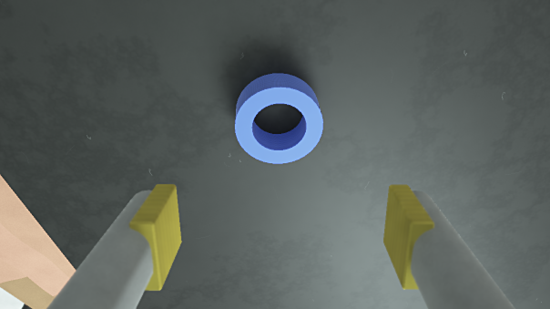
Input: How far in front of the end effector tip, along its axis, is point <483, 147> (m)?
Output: around 0.148 m
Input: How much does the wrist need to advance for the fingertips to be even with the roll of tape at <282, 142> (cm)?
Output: around 12.5 cm
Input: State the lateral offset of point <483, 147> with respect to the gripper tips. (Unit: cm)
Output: right: 13.8 cm
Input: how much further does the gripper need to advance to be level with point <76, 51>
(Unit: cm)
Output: around 11.4 cm
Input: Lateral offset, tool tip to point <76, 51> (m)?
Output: left: 0.113 m
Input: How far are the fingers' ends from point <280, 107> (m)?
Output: around 0.131 m
